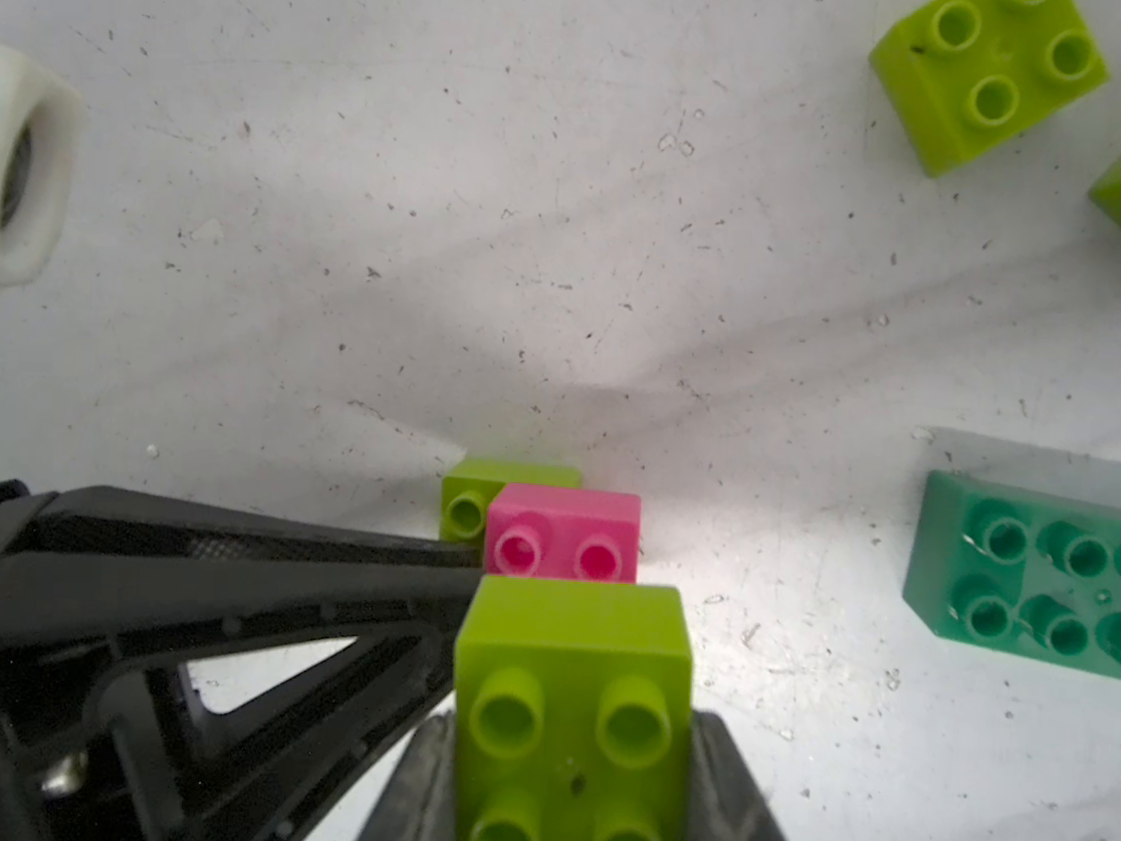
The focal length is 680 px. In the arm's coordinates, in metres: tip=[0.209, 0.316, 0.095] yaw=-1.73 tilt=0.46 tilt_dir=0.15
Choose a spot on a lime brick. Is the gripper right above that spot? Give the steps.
Lime brick: at (570, 653)
Where the gripper would land: (583, 750)
Error right in the picture: about -0.001 m
Error up in the picture: about 0.015 m
Picture right, in the arm's axes = (cos(yaw), sin(yaw)) = (cos(-1.73), sin(-1.73)) = (-0.159, -0.987)
Picture up, in the arm's axes = (-sin(yaw), cos(yaw)) = (0.987, -0.159)
Move = error right * picture right + error up * picture up = -0.001 * (-0.159, -0.987) + 0.015 * (0.987, -0.159) = (0.015, -0.001) m
Goal = tip + move = (0.209, 0.316) + (0.015, -0.001) = (0.224, 0.315) m
Distance to move = sqrt(0.015^2 + (-0.001)^2) = 0.015 m
Lined up (within 0.02 m)? 0.015 < 0.02, so yes
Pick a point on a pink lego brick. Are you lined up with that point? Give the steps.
Pink lego brick: at (555, 532)
Where the gripper would land: (583, 750)
Error right in the picture: about -0.012 m
Error up in the picture: about 0.018 m
Picture right, in the arm's axes = (cos(yaw), sin(yaw)) = (cos(-1.73), sin(-1.73)) = (-0.159, -0.987)
Picture up, in the arm's axes = (-sin(yaw), cos(yaw)) = (0.987, -0.159)
Move = error right * picture right + error up * picture up = -0.012 * (-0.159, -0.987) + 0.018 * (0.987, -0.159) = (0.020, 0.009) m
Goal = tip + move = (0.209, 0.316) + (0.020, 0.009) = (0.229, 0.325) m
Distance to move = sqrt(0.020^2 + 0.009^2) = 0.022 m
Lined up (within 0.02 m)? 0.022 >= 0.02, so no
